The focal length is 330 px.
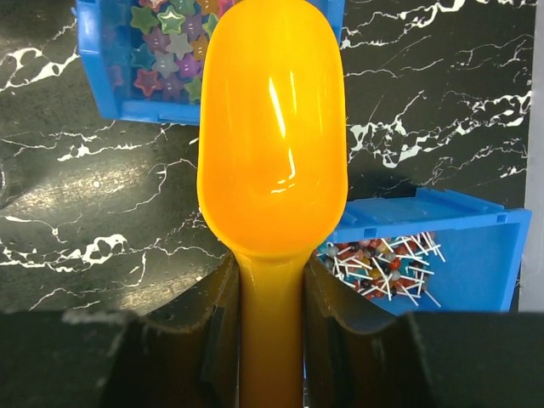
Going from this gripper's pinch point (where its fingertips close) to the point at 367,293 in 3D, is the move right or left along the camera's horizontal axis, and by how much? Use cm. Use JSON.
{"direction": "right", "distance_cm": 2.7}

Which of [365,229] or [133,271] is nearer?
[365,229]

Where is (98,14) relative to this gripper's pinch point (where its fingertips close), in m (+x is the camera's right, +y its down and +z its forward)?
(-0.091, -0.120, 0.023)

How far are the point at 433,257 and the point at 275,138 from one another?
35.6 centimetres

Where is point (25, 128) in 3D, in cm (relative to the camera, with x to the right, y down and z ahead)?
(-20.7, -6.5, 27.2)

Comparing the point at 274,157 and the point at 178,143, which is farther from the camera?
the point at 178,143

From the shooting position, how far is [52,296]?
1.035 feet

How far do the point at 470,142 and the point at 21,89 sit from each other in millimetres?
462

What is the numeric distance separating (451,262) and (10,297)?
1.504 feet

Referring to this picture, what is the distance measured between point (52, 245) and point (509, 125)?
0.528 m

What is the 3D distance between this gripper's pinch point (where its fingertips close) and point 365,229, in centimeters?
13.3

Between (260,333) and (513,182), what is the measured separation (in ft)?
1.520

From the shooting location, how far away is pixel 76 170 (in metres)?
0.291

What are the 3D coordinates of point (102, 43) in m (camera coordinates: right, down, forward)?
(-0.094, -0.089, 0.180)

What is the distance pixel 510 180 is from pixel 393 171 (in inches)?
7.24

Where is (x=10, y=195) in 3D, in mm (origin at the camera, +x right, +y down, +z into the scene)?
(-227, -10, 282)

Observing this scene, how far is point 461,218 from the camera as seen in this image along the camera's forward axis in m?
0.284

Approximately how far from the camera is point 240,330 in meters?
0.120

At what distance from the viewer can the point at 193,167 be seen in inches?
12.54

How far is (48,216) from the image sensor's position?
11.62 inches

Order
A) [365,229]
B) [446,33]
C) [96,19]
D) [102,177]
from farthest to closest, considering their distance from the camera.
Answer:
1. [446,33]
2. [102,177]
3. [365,229]
4. [96,19]

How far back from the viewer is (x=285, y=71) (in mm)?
113

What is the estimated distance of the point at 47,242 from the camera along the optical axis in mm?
301

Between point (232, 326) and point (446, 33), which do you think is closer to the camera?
point (232, 326)

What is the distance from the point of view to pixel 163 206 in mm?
321

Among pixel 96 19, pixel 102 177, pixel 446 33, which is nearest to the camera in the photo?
pixel 96 19

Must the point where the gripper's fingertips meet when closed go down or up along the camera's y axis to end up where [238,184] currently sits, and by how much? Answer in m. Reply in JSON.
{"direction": "up", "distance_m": 0.027}
